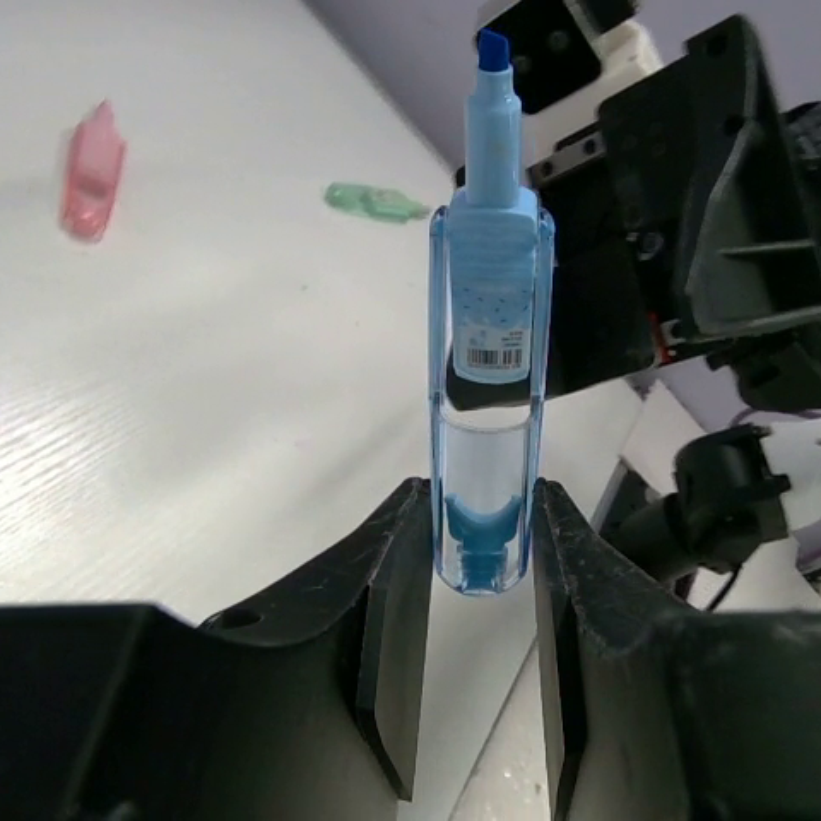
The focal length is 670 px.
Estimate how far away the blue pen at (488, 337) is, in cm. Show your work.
True size: about 10.8 cm
Endpoints: (478, 594), (500, 37)
Apparent size = sqrt((500 - 478)^2 + (594 - 37)^2) = 557 px
Depth = focal length * true size / apparent size = 670 * 10.8 / 557 = 13.0 cm
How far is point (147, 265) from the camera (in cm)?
38.4
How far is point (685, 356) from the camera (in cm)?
25.3
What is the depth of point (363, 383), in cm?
45.8
